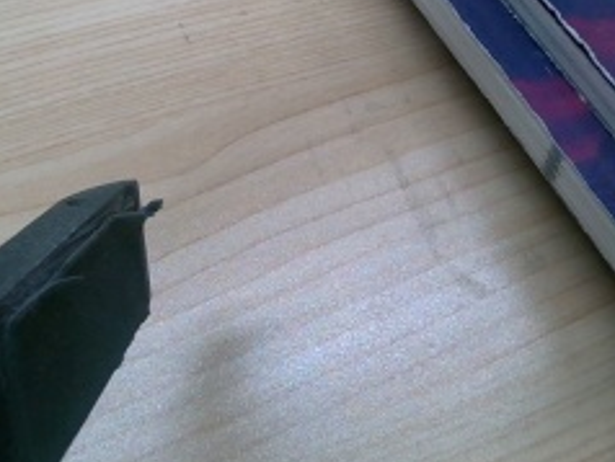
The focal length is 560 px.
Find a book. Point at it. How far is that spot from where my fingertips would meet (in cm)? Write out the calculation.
Where the fingertips would meet: pixel (387, 207), depth ≈ 11.4 cm
Book: pixel (613, 202), depth ≈ 10.7 cm
Forward = object depth − fingertip depth = 10.7 − 11.4 = -0.7 cm
Right of the fingertips ≈ 4.3 cm
Down from the fingertips ≈ -0.1 cm
Straight-line distance = √(forward² + right² + down²) = √((-0.7)² + 4.3² + (-0.1)²) = 4.4 cm
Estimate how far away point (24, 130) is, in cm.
15.1
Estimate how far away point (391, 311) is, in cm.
12.6
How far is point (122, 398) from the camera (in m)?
0.117
